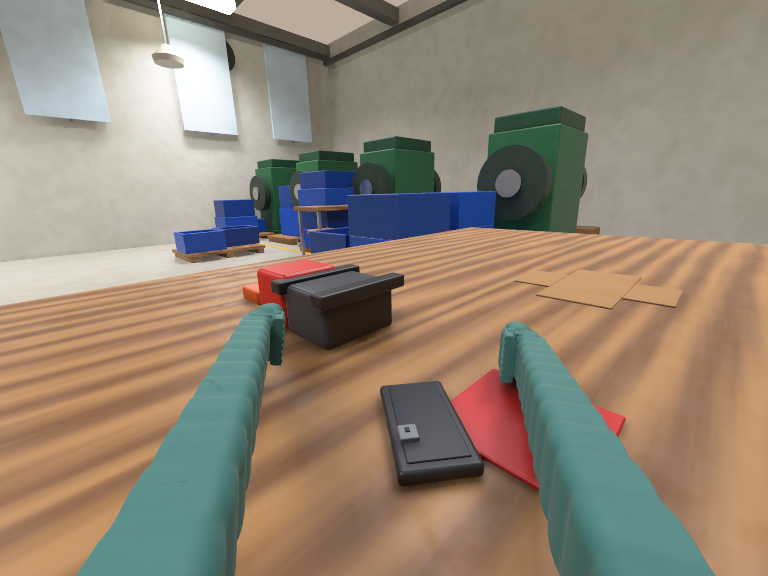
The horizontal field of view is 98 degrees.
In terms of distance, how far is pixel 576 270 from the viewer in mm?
661

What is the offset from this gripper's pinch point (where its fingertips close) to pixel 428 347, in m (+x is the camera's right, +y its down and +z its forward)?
(0.040, 0.017, 0.051)

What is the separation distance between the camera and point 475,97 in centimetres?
641.4

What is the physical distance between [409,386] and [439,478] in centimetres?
8.1

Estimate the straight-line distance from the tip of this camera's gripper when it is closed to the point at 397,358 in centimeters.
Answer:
3.9

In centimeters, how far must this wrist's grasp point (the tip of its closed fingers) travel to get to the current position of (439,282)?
31.9

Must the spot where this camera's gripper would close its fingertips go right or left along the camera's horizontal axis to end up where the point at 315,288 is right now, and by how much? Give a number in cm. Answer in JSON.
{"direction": "left", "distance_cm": 8.1}

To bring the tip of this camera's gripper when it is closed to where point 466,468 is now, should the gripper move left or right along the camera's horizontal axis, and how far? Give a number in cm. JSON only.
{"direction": "right", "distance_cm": 3.9}

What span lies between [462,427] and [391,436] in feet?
0.153

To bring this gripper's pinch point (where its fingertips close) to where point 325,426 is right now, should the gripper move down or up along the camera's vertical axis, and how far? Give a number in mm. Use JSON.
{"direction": "down", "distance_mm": 52}

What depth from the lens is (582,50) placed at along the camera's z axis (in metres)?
5.098

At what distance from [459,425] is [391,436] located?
4.5cm

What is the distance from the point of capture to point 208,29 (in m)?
6.883

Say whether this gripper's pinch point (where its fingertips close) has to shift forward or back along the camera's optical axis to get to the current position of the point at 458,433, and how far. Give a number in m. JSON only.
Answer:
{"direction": "back", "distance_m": 0.091}

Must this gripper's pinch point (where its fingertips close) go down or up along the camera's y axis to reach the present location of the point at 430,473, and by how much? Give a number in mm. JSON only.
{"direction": "down", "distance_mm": 57}

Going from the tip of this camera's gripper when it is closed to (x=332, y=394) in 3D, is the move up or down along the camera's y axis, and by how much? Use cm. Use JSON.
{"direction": "down", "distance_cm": 4.2}

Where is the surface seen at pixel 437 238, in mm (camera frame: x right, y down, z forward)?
(187, -173, 1166)

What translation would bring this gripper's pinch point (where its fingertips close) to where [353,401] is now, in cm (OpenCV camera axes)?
(-3.1, 4.4, -3.7)

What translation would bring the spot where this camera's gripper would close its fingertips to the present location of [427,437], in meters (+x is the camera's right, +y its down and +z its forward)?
(0.020, 0.047, -0.094)

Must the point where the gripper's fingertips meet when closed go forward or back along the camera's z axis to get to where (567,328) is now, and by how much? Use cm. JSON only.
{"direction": "forward", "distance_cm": 8.9}
